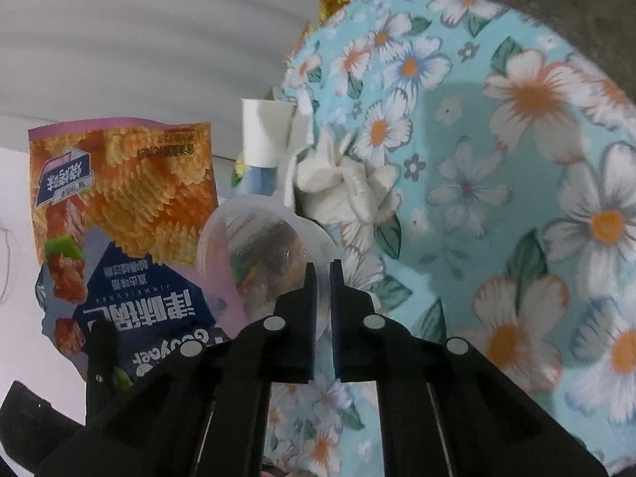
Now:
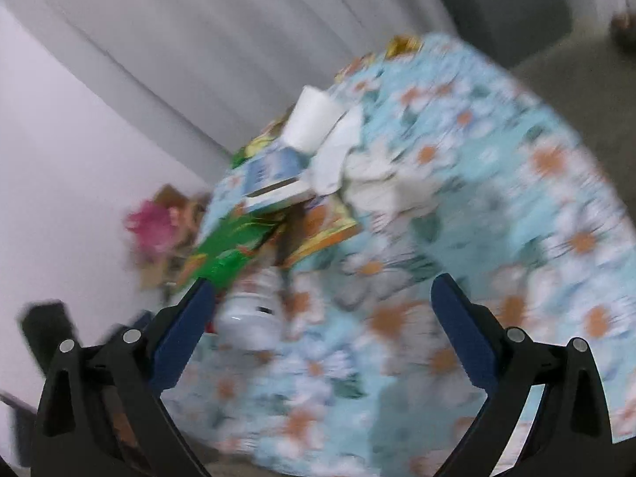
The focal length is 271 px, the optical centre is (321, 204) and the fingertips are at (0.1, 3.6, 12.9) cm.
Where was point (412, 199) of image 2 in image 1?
[370, 200]
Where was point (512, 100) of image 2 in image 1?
[461, 22]
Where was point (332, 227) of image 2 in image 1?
[300, 254]
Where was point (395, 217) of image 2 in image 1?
[360, 226]
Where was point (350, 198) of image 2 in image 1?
[312, 213]
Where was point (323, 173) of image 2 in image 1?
[280, 194]
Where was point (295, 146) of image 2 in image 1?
[258, 166]
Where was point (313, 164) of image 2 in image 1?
[277, 181]
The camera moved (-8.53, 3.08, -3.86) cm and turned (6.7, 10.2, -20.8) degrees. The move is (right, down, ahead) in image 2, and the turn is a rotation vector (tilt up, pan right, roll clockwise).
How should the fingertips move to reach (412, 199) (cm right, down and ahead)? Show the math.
Same point in image 1: (370, 200)
Lens distortion: small
Corrected for the turn = (370, 200) rotated by (-6.7, -10.2, 20.8) degrees = (315, 240)
Disparity in x = 315 - 412 = -97 px
Pixels from centre = 315 - 321 = -6 px
Depth = (focal length * move right - pixels from centre * move ahead) / disparity = (271 * (-8.53) - (-6) * (-3.86)) / (-97) = (-2311.63 - 23.16) / (-97) = -2334.79 / (-97) = 24.1 cm
Right of the camera: about 8.4 cm
Down from the camera: about -0.5 cm
From the fingertips = (right, down, depth) - fingertips = (8.4, -0.5, 24.1) - (0.1, 3.6, 12.9) = (8.3, -4.1, 11.2) cm
Between the fingers? no
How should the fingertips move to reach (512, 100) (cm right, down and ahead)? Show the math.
Same point in image 1: (461, 22)
Lens distortion: too large to triangulate
Estimated depth: about 21.4 cm
Right of the camera: about 20.0 cm
Down from the camera: about -10.9 cm
From the fingertips = (right, down, depth) - fingertips = (20.0, -10.9, 21.4) - (0.1, 3.6, 12.9) = (19.9, -14.5, 8.5) cm
Between the fingers? no
